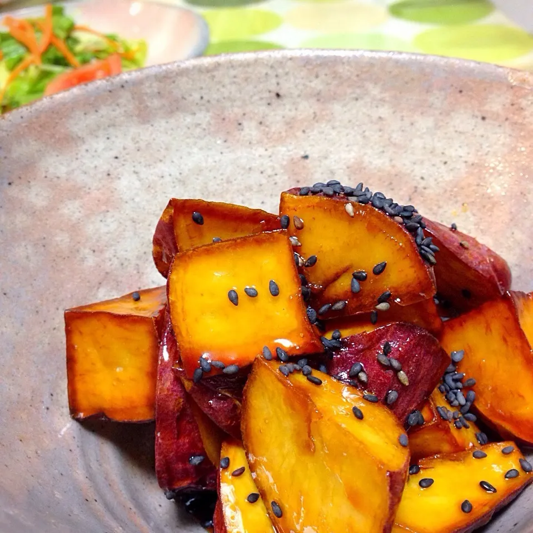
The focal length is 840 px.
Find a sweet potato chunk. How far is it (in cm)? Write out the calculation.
Position in the image: (179, 430)
Edge pixels: (167, 317), (189, 490)
Span in pixels = sqrt((189 - 167)**2 + (490 - 317)**2) = 174 px
Physical span ~ 3.7 cm
Distance from the camera = focal length * physical span / span in pixels = 840 * 3.7 / 174 = 17.9 cm
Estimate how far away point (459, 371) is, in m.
0.189
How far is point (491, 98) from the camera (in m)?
0.231
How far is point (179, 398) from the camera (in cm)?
17.6
